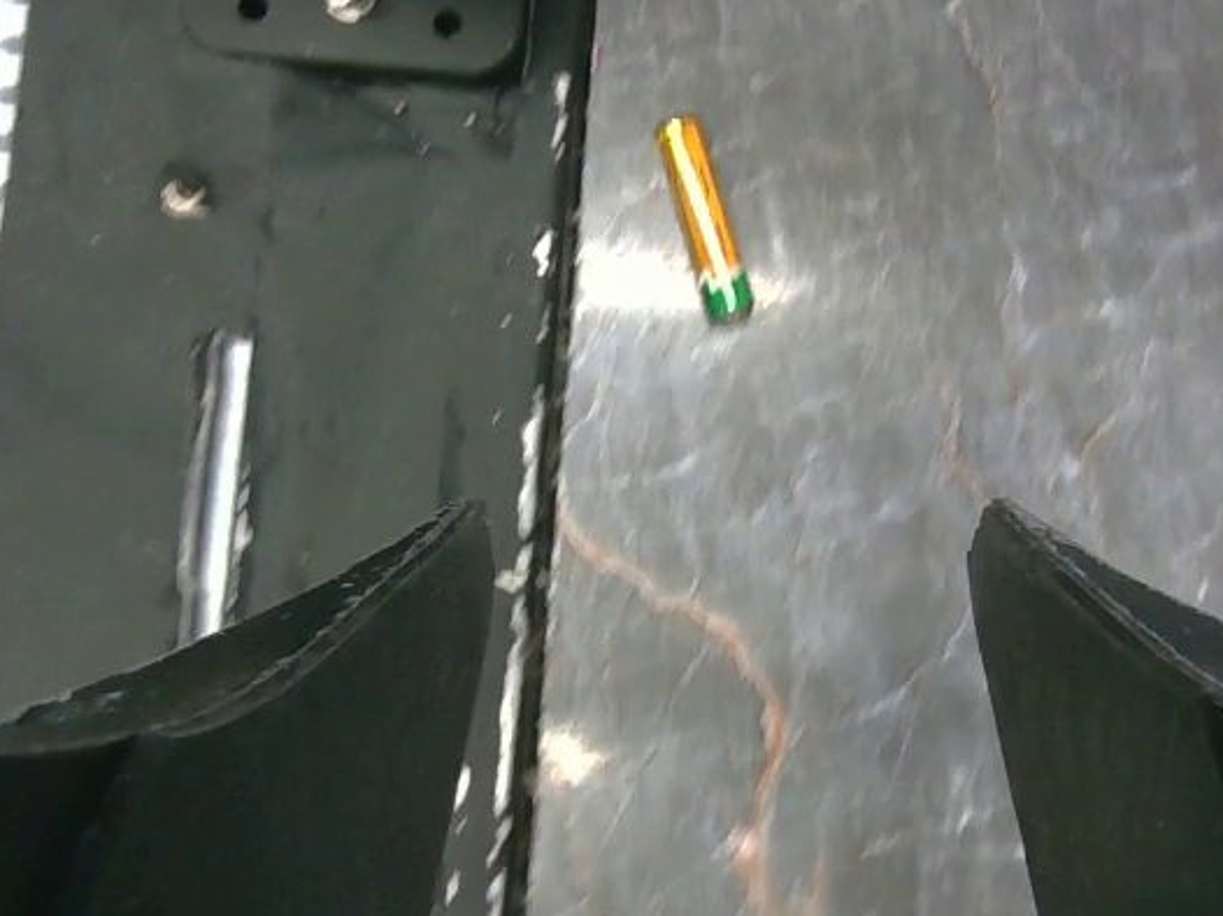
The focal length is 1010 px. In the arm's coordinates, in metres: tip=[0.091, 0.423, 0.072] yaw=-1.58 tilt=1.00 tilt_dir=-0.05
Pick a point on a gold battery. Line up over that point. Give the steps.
Gold battery: pixel (682, 136)
Spot straight below the gripper: (713, 518)
Offset right in the picture ≈ -0.008 m
Offset up in the picture ≈ 0.082 m
Picture right, in the arm's axes = (cos(yaw), sin(yaw)) = (cos(-1.58), sin(-1.58)) = (-0.009, -1.000)
Picture up, in the arm's axes = (-sin(yaw), cos(yaw)) = (1.000, -0.009)
Move = offset right · picture right + offset up · picture up = -0.008 · (-0.009, -1.000) + 0.082 · (1.000, -0.009) = (0.082, 0.007) m
Goal = tip + move = (0.091, 0.423) + (0.082, 0.007) = (0.173, 0.430) m
Length of the move = √(0.082² + 0.007²) = 0.082 m
Lined up to begin with (within 0.02 m)? 0.082 ≥ 0.02, so no
